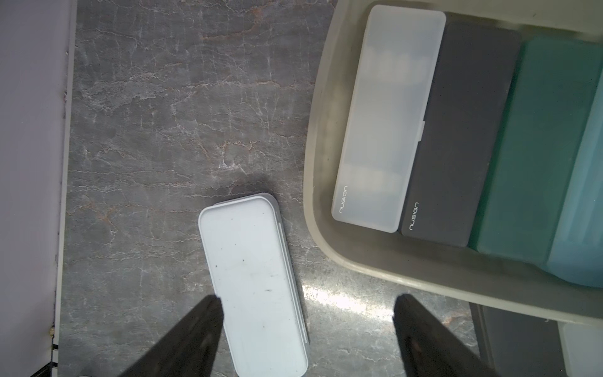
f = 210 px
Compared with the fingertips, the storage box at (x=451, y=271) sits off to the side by 14.0 cm to the right.
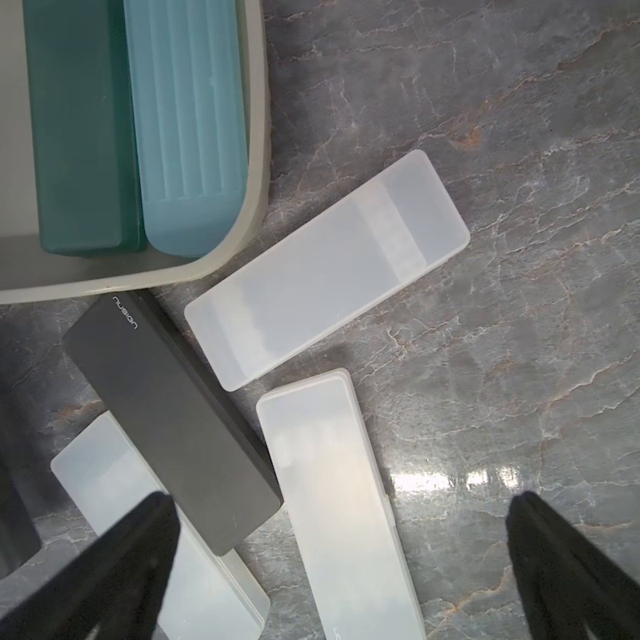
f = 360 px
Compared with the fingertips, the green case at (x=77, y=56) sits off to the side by 18.2 cm to the left.
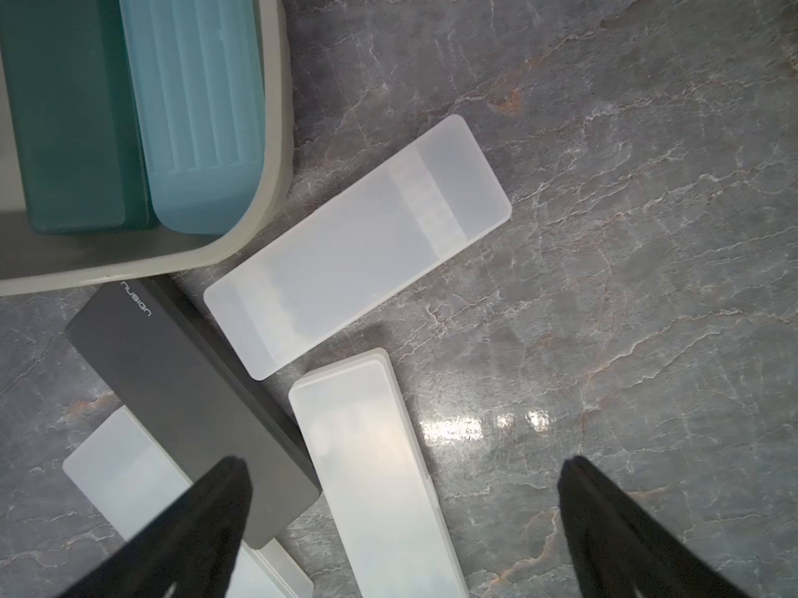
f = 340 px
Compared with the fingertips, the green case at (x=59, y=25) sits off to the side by 20.2 cm to the left.
